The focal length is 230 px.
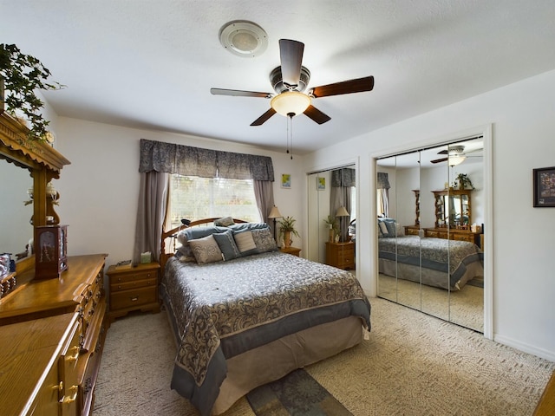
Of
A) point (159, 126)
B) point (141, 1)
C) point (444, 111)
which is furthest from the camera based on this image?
point (159, 126)

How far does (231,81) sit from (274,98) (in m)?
0.61

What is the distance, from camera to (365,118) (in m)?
2.88

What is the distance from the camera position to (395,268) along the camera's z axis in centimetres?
332

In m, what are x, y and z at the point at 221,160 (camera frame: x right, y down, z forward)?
(-0.94, -0.79, 3.78)

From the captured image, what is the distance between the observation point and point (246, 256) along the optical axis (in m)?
3.11

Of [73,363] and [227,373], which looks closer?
[73,363]

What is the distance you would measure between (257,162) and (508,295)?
3.64 meters

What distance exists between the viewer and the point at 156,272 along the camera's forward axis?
2.92 meters

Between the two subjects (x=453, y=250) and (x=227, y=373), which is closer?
(x=227, y=373)

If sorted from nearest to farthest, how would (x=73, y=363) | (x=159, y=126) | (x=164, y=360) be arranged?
(x=73, y=363) → (x=164, y=360) → (x=159, y=126)

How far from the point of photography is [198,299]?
1.71 metres

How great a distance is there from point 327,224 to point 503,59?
10.5 feet

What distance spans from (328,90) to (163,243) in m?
2.87

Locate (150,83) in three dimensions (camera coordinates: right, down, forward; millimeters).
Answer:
(-1162, -1139, 2062)

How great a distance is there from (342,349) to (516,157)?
2423mm

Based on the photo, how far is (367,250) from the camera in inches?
136

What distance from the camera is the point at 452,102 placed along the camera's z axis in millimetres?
2486

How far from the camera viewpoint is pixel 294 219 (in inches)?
182

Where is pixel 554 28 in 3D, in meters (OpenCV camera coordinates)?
(1.79, -1.17, 1.46)

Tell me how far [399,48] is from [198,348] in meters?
2.54

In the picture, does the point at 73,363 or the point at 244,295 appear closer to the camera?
the point at 73,363

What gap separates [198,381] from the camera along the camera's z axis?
1.44m
